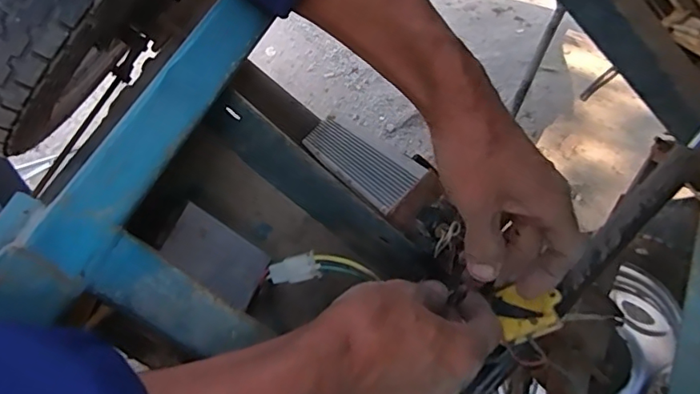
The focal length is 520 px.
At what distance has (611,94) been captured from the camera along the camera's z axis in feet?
4.797

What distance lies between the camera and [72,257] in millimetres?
262

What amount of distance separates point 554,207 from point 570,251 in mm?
37

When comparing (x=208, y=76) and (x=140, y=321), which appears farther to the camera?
(x=208, y=76)

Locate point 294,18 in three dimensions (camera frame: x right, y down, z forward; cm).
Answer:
(-18.5, -58.5, 164.4)

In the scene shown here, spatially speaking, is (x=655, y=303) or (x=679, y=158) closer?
(x=679, y=158)

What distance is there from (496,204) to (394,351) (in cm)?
12.1

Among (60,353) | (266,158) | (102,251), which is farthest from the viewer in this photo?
(266,158)

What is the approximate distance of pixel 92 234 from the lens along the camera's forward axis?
26.8 centimetres

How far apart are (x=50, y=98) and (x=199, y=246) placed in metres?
0.177

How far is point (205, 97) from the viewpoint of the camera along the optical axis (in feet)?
1.024

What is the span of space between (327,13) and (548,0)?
1.472 m

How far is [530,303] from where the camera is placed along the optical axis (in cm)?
42.2

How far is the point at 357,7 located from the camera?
1.076 feet

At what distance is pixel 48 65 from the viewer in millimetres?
362

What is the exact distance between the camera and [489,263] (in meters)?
0.378

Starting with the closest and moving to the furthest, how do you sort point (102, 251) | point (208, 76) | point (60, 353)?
point (60, 353)
point (102, 251)
point (208, 76)

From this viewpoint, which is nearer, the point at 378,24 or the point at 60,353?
the point at 60,353

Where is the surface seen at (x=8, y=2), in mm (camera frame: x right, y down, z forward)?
(-244, -139, 334)

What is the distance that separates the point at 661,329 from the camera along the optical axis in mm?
893

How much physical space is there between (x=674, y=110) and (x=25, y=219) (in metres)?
0.774

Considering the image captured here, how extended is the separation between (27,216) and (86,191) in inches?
2.47

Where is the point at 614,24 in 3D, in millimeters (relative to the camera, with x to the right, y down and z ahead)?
(315, -211, 659)
